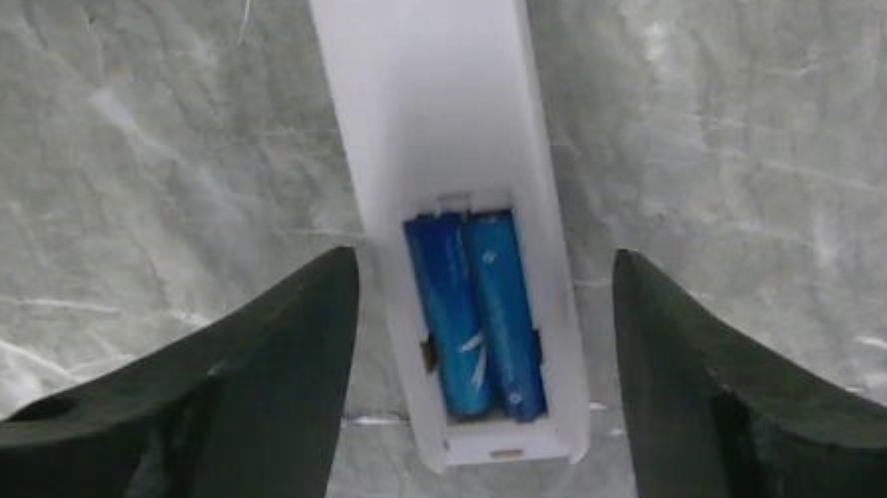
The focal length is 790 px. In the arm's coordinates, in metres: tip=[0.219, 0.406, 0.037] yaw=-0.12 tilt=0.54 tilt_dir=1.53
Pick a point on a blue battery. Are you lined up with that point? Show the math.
Blue battery: pixel (487, 232)
Where the gripper would land: (481, 269)
Gap right in the image ~ 0.002 m
Gap up in the image ~ 0.009 m
Image right, in the arm's axes = (cos(yaw), sin(yaw)) = (cos(-0.12), sin(-0.12)) = (0.993, -0.120)
Image up, in the arm's axes = (-sin(yaw), cos(yaw)) = (0.120, 0.993)
Move = gap right * image right + gap up * image up = 0.002 * (0.993, -0.120) + 0.009 * (0.120, 0.993) = (0.003, 0.009) m
Goal = tip + move = (0.219, 0.406) + (0.003, 0.009) = (0.222, 0.415) m
Distance to move = sqrt(0.003**2 + 0.009**2) = 0.009 m
Lined up (within 0.02 m)? 0.009 < 0.02, so yes
